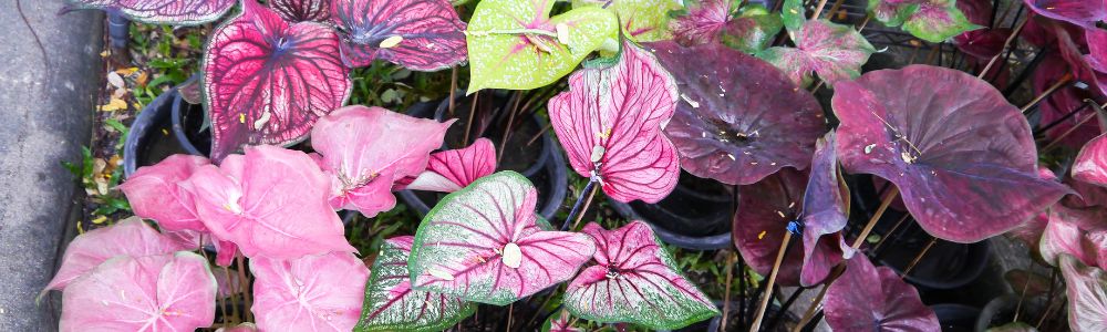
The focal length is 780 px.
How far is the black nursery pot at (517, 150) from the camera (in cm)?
149.5
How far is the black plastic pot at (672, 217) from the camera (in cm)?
157.2
